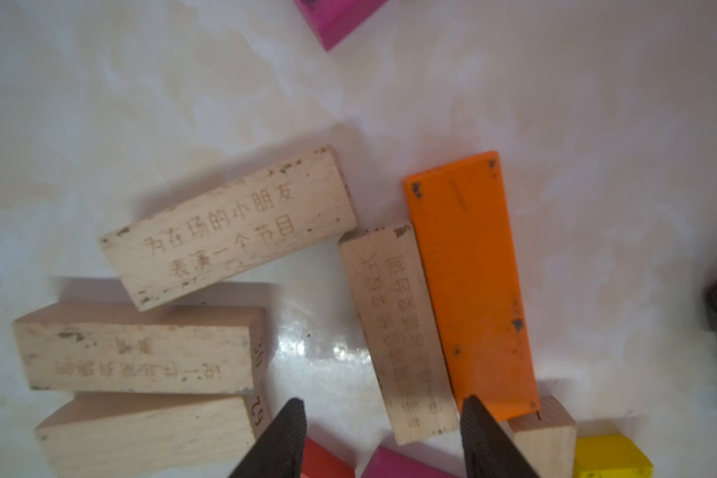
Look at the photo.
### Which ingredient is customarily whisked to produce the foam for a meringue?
Egg whites.

### Actual length of the plain block at pixel column 394, row 322, please.
Around 7.7 cm, longest side.

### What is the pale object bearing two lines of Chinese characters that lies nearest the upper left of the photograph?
It is a rectangular wooden block with printed text on its side.

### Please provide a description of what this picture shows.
Several wooden and brightly painted blocks lie scattered on a pale, glossy marbled surface, with two dark gripper fingers visible at the bottom edge.

### I'm about to grab the plain block at pixel column 394, row 322. How wide is it?
Probably around 2.4 cm.

